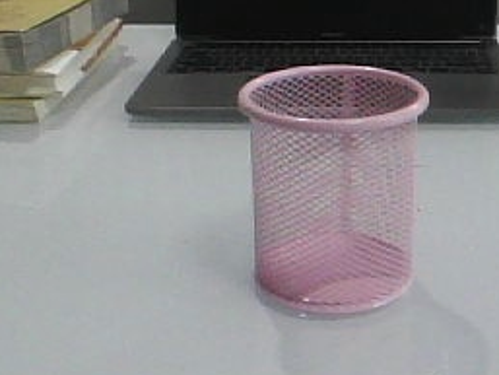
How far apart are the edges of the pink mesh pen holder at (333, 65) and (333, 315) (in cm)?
13.0
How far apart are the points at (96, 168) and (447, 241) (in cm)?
24.9
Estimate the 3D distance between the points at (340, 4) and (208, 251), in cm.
43.1
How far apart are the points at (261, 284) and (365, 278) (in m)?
0.056
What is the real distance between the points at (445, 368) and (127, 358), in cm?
14.2
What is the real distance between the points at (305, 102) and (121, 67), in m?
0.421
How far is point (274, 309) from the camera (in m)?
0.462
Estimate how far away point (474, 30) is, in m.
0.884
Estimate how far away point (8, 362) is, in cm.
42.7
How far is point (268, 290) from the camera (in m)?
0.467
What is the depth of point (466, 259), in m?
0.512
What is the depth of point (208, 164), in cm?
64.6
